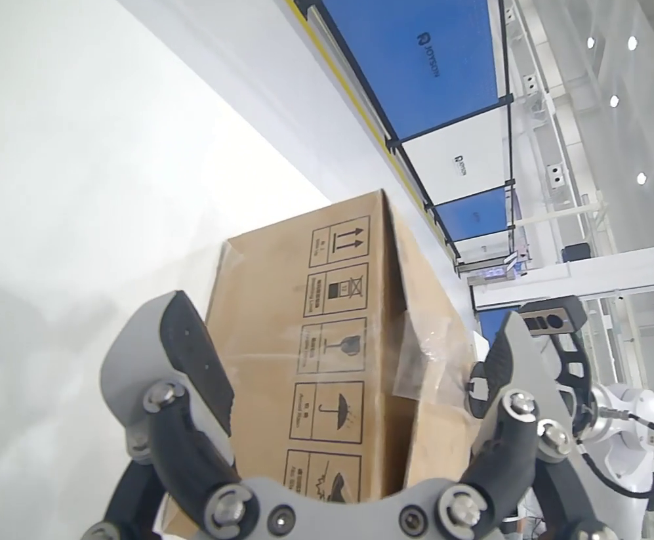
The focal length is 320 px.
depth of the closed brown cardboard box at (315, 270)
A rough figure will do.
Roughly 222 mm
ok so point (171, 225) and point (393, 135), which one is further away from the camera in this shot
Point (393, 135)
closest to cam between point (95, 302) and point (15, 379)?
Point (15, 379)
